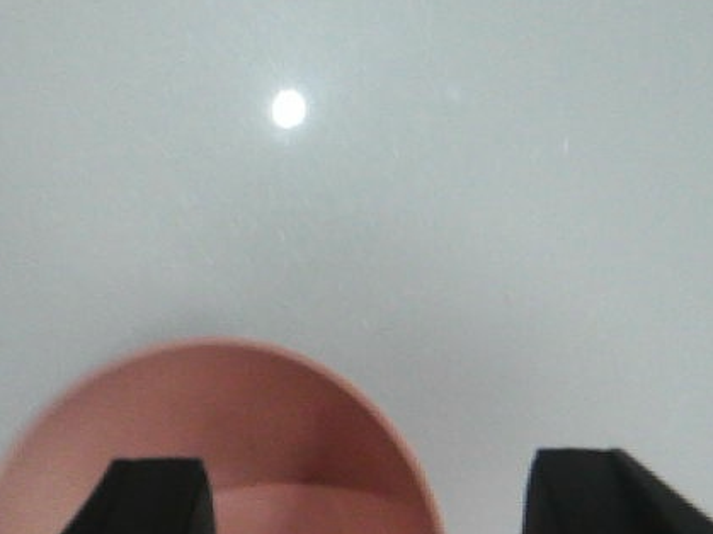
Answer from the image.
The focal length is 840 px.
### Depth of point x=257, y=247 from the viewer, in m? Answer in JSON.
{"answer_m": 0.311}

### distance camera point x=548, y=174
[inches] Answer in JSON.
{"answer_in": 12.7}

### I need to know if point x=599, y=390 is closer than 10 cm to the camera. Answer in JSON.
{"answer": false}

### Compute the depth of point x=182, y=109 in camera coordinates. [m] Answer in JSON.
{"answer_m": 0.338}

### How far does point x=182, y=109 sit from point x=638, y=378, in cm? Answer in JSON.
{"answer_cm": 20.2}

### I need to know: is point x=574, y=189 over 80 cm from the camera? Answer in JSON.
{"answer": false}

